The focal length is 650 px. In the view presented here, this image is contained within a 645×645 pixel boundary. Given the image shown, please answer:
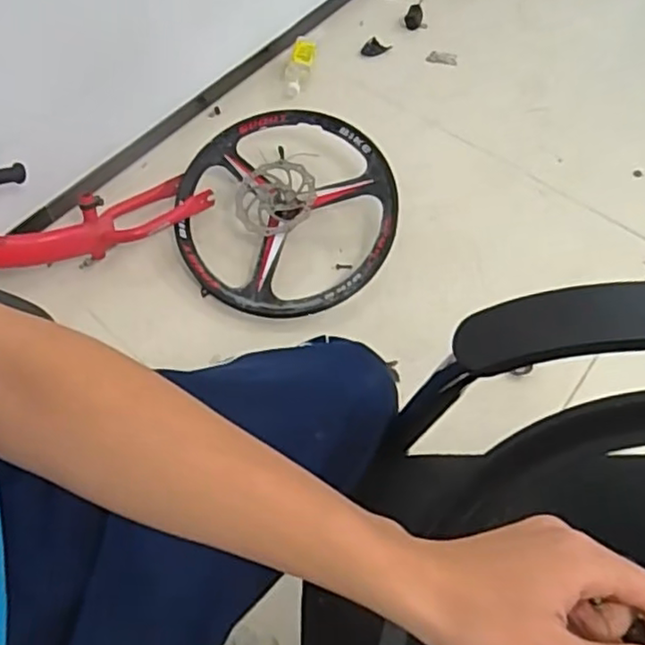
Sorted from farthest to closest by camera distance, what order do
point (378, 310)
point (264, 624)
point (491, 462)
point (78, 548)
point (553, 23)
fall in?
point (553, 23), point (378, 310), point (264, 624), point (491, 462), point (78, 548)

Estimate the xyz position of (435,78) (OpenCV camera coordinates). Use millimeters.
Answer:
(265, -572, 1472)

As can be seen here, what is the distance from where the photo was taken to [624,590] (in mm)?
343

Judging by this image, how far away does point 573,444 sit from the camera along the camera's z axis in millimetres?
451

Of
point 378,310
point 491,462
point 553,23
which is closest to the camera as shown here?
point 491,462

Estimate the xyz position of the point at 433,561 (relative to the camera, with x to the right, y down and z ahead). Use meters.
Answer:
(0.052, 0.113, 0.344)

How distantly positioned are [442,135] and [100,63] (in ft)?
2.30

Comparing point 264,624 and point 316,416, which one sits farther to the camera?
point 264,624

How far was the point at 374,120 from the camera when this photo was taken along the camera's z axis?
4.256 ft

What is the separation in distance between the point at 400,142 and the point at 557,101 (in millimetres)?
409

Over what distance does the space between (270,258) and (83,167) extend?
415 millimetres

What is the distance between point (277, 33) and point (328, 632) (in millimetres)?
1232

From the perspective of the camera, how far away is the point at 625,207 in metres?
1.34

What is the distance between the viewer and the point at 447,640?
0.34 meters

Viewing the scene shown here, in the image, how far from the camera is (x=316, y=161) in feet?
4.36

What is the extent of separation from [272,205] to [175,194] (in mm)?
215

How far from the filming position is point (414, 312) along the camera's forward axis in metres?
1.19

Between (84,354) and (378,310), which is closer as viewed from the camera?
(84,354)

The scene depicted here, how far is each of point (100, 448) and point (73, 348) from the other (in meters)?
0.05

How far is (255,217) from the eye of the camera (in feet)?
3.98

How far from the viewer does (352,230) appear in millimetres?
1321

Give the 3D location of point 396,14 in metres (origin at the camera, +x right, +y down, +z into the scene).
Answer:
(0.192, -0.789, 1.584)

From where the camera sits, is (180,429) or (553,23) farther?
(553,23)
